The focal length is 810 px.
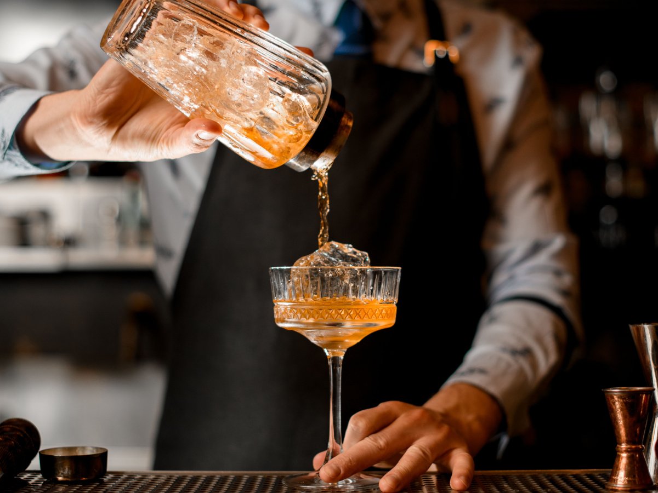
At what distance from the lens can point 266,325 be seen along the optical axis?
1.51 m

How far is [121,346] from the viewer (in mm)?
3262

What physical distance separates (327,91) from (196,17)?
164 mm

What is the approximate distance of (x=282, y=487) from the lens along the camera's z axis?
2.91ft

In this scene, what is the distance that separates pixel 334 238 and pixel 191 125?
2.21ft

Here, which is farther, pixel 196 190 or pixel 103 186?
pixel 103 186

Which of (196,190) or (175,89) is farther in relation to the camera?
(196,190)

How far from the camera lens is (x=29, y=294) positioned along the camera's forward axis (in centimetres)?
326

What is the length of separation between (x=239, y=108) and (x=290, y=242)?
0.66m

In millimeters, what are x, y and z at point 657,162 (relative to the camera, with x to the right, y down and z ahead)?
(1244, -317, 3086)

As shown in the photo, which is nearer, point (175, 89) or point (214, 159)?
point (175, 89)

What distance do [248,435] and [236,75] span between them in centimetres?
81

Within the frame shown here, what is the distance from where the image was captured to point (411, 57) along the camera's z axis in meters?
1.67

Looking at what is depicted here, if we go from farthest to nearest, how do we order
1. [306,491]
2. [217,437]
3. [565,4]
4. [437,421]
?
[565,4]
[217,437]
[437,421]
[306,491]

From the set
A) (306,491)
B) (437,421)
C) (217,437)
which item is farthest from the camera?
(217,437)

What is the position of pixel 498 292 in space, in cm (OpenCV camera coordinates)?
(33, 9, 156)

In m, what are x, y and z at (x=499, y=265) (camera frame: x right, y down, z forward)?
(0.34, 0.04, 1.60)

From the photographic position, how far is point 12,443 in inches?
35.9

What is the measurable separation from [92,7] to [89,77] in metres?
1.93

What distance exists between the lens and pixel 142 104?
1069 mm

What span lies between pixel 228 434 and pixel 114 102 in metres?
0.72

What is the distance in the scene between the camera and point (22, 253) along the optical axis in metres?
2.95

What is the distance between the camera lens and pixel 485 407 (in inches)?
49.0
